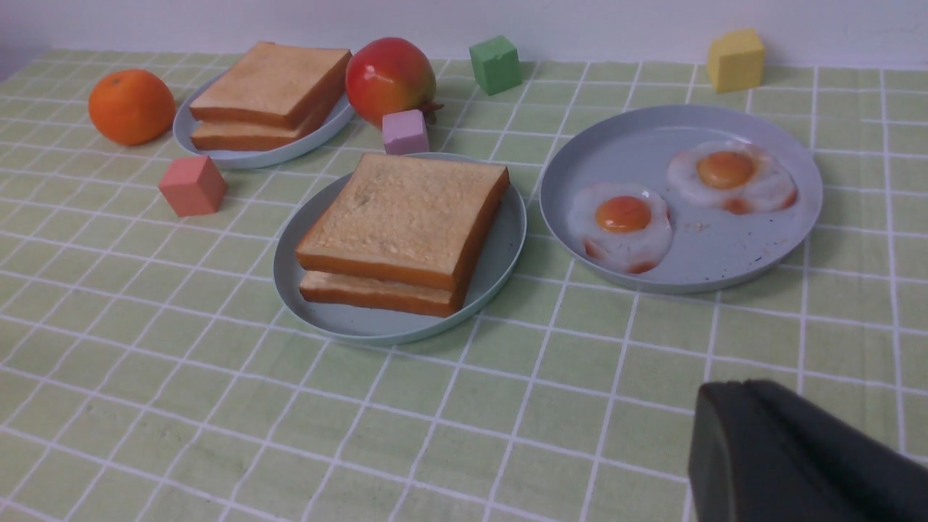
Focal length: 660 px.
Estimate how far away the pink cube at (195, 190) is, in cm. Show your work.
True span ~ 5.4 cm
Endpoints: (176, 160), (210, 213)
Span in the image = sqrt((210 - 176)**2 + (213 - 160)**2) = 63 px
Depth = focal length * true span / span in the image = 660 * 5.4 / 63 = 56.6 cm
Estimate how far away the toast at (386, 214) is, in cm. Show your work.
True span ~ 11.5 cm
Endpoints: (328, 206), (489, 230)
Span in the image = sqrt((489 - 328)**2 + (230 - 206)**2) = 163 px
Depth = focal length * true span / span in the image = 660 * 11.5 / 163 = 46.6 cm
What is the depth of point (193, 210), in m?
0.561
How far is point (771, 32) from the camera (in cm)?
54.9
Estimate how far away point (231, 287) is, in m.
0.496
